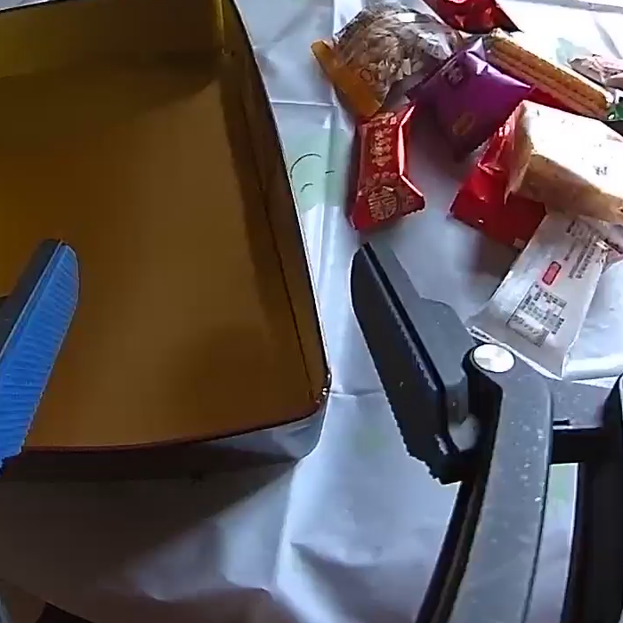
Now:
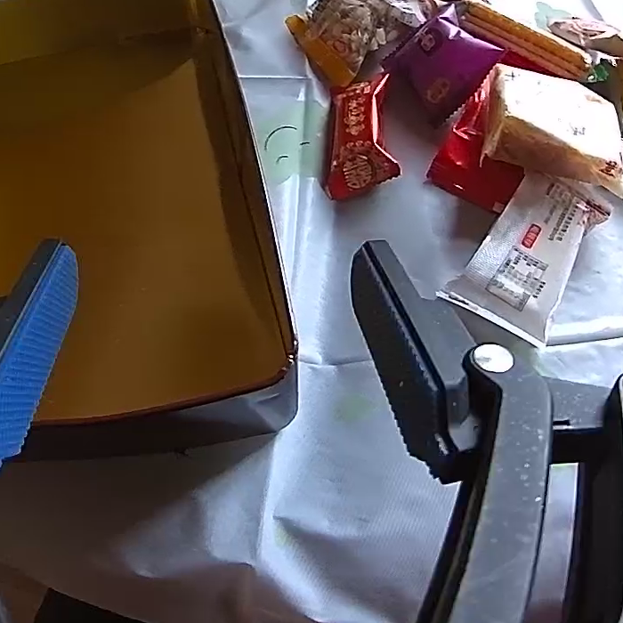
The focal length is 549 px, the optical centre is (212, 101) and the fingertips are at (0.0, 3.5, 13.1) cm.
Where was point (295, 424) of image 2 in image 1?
[315, 453]
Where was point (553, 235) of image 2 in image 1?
[572, 273]
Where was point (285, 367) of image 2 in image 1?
[314, 404]
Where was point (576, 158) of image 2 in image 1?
[597, 197]
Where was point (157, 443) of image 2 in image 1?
[173, 468]
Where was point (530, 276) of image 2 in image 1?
[549, 313]
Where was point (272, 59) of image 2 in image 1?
[298, 84]
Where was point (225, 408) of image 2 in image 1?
[249, 439]
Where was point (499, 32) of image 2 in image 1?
[523, 67]
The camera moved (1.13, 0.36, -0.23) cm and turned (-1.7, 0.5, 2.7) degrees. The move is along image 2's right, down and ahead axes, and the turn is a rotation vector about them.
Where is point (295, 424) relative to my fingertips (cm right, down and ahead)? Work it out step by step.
Same point in image 1: (315, 453)
Lens distortion: too large to triangulate
Depth by eye ≈ 17.1 cm
Right of the camera ≈ 3.0 cm
Down from the camera ≈ 11.6 cm
From the fingertips = (right, down, depth) - fingertips = (3.0, 11.6, 17.1) - (0.0, 3.5, 13.1) = (3.0, 8.1, 4.0) cm
Between the fingers? no
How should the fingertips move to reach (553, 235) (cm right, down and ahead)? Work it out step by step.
Same point in image 1: (572, 273)
Lens distortion: too large to triangulate
Depth by eye ≈ 19.4 cm
Right of the camera ≈ 14.3 cm
Down from the camera ≈ 5.6 cm
From the fingertips = (right, down, depth) - fingertips = (14.3, 5.6, 19.4) - (0.0, 3.5, 13.1) = (14.3, 2.1, 6.3) cm
Between the fingers? no
